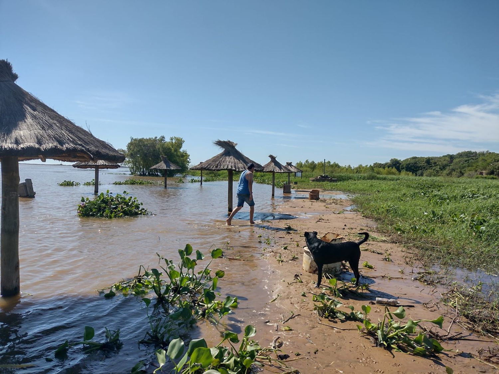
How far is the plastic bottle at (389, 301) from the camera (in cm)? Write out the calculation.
Edge pixels: (375, 300), (399, 303)
Real size ≈ 33.3 cm
Apparent size = √((399 − 375)² + (303 − 300)²) = 24 px
Focal length ≈ 290 px
Depth = focal length × real size / apparent size = 290 × 33.3 / 24 = 402.4 cm
